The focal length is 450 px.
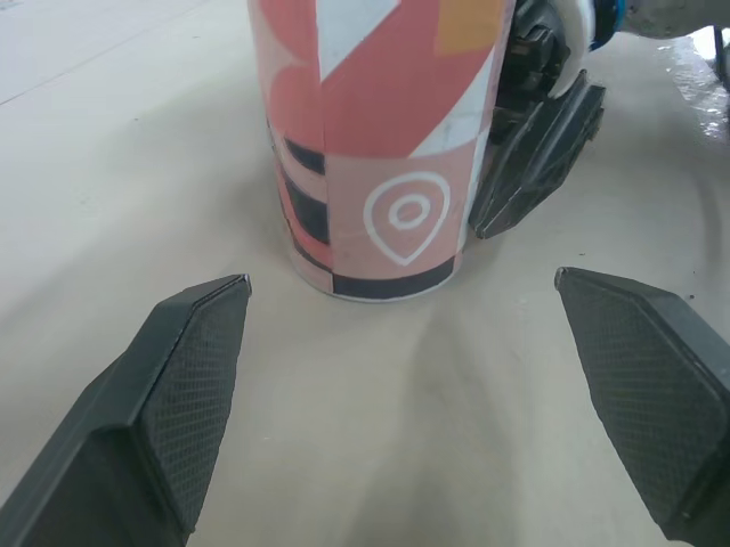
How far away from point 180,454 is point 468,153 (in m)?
0.092

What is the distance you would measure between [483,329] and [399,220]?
0.046 m

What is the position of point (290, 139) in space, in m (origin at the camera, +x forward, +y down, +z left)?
(0.110, -0.033, 0.019)

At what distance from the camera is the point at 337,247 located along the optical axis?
0.415 ft

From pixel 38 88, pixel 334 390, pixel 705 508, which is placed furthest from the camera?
pixel 38 88

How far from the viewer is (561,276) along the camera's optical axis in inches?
3.96

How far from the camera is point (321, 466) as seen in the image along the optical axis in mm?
111

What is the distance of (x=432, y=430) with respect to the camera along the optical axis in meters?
0.119

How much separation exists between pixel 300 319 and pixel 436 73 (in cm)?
8.1

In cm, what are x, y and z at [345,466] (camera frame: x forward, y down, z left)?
(11.2, 4.8, 0.5)

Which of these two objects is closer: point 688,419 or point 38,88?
point 688,419

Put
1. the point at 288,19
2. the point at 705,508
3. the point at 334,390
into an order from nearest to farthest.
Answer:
the point at 705,508 < the point at 288,19 < the point at 334,390

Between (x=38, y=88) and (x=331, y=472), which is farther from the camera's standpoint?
(x=38, y=88)

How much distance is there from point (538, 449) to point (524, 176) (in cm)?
7.5

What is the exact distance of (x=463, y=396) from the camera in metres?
0.124

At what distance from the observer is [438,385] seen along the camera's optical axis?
0.127 meters

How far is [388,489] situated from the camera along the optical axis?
10.8cm

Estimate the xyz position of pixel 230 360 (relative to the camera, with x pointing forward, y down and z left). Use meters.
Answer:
(0.088, 0.017, 0.027)

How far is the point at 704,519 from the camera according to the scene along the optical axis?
6.0 centimetres

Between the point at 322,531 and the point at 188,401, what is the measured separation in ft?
0.175

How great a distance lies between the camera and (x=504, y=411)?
4.76 inches

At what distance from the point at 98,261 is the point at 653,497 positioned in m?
0.167

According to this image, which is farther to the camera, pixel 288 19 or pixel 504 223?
pixel 504 223
